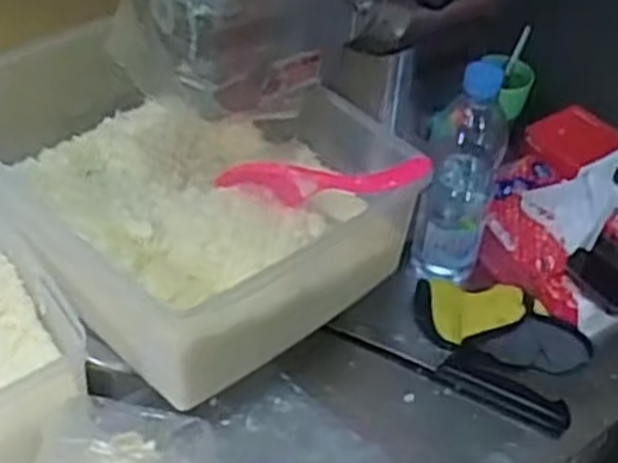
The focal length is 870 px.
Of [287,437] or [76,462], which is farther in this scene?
[287,437]

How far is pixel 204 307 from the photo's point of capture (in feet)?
2.017

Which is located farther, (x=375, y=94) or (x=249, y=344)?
(x=375, y=94)

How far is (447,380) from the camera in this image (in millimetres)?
790

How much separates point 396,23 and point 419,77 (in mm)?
74

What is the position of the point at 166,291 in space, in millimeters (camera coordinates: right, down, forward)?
(-116, 49, 706)

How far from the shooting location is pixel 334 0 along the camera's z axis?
0.743 meters

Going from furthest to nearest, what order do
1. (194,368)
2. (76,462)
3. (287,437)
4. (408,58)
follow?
(408,58)
(287,437)
(194,368)
(76,462)

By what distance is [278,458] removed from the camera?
71.9cm

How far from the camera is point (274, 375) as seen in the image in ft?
2.552

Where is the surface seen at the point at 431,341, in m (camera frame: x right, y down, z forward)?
(0.119, 0.107, 0.834)

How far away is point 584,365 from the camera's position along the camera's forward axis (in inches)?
32.13

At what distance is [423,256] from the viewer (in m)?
0.876

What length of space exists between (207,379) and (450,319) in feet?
0.799

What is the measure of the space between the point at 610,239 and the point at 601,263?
0.036 metres

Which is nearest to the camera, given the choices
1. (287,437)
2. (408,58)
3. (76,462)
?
(76,462)

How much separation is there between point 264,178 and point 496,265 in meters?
0.264

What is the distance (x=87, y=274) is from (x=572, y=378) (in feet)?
1.492

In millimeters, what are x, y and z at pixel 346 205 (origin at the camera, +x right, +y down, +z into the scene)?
(34, -23, 782)

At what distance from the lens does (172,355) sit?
640 mm

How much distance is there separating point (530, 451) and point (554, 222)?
0.755 ft

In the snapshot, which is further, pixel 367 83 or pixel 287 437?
pixel 367 83

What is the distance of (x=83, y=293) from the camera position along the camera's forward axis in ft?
2.267
